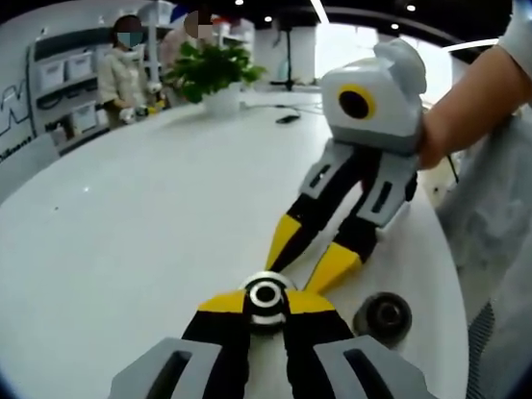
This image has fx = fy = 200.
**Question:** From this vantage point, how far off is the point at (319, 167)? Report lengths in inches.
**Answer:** Roughly 6.8 inches from the viewpoint.

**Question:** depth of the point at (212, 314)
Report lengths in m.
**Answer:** Roughly 0.077 metres from the viewpoint.

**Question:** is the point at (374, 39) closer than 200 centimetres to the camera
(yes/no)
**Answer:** No

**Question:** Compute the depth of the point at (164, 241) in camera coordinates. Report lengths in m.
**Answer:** The point at (164, 241) sits about 0.186 metres away.

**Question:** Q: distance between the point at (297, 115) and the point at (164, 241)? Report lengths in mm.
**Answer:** Straight line: 577 millimetres.

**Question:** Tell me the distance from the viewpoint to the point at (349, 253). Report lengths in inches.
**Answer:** Looks like 4.6 inches.

